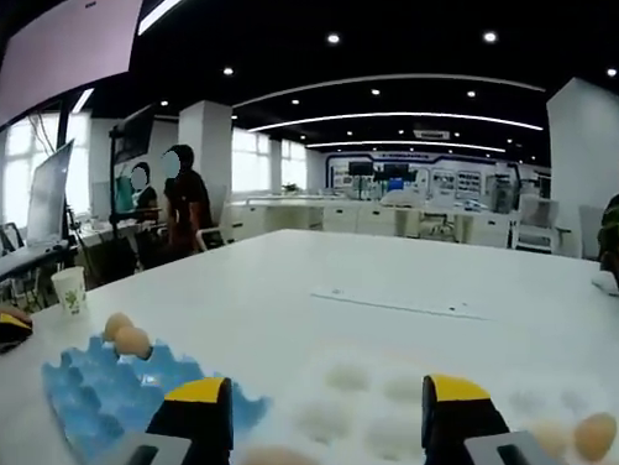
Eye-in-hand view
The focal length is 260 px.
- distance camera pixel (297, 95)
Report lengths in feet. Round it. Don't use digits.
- Fifteen feet.
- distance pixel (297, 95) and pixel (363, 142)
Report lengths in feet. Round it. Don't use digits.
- Seven feet.
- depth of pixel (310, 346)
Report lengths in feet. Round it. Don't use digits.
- One foot.
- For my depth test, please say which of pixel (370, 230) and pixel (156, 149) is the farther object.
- Pixel (156, 149).
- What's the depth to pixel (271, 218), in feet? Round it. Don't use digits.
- Eleven feet.
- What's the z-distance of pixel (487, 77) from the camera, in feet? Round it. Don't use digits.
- Nine feet.
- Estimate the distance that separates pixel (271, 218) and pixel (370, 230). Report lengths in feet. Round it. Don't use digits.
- Four feet.
